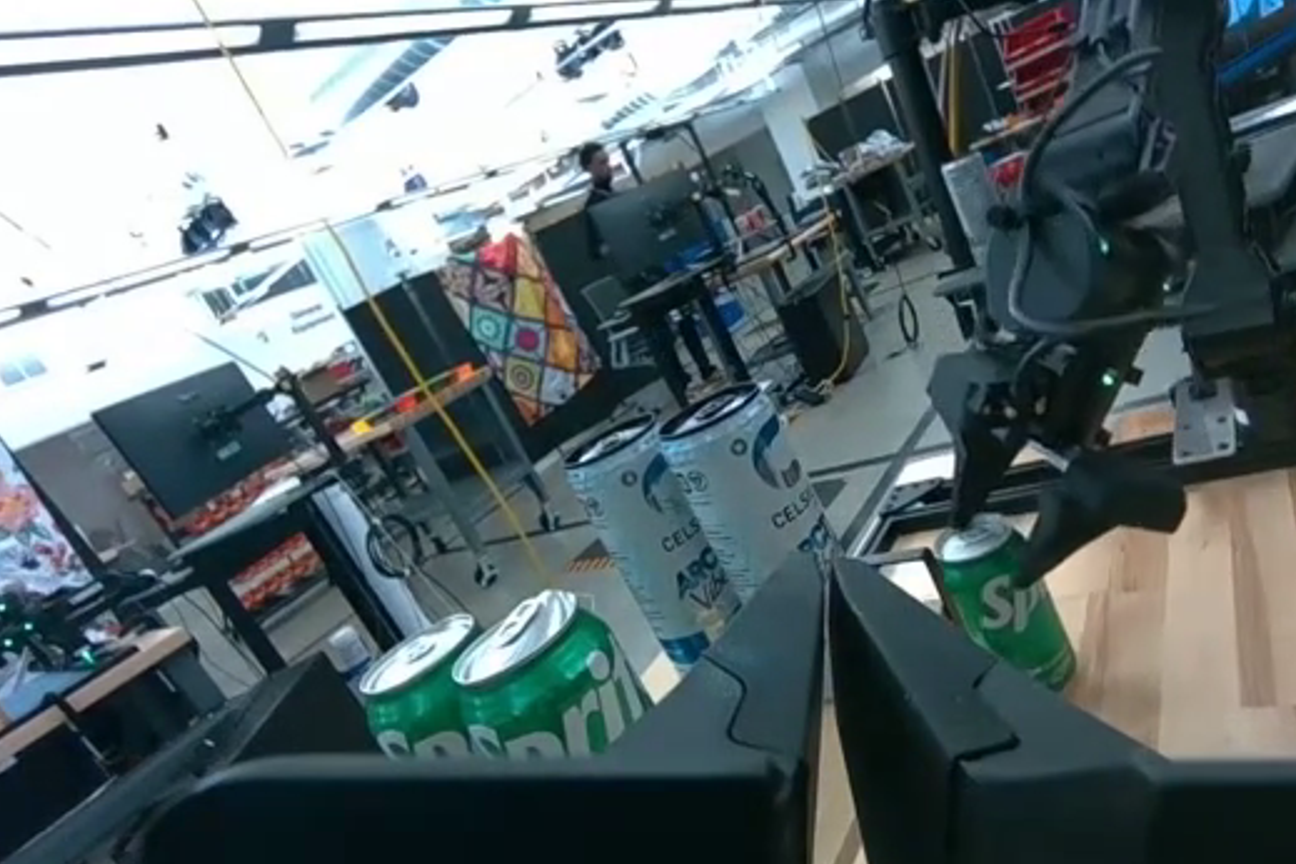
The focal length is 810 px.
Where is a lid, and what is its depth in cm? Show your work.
Location: (520, 638)
Edge pixels: (464, 683), (569, 594)
Span in pixels = sqrt((569 - 464)^2 + (683 - 594)^2) = 138 px
Actual span: about 5.1 cm
Depth = focal length * actual span / span in pixels = 810 * 5.1 / 138 = 29.9 cm
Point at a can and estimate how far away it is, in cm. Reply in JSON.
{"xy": [553, 695], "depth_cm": 30.0}
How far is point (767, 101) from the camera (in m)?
5.331
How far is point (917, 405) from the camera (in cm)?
376.9
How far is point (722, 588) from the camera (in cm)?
40.2
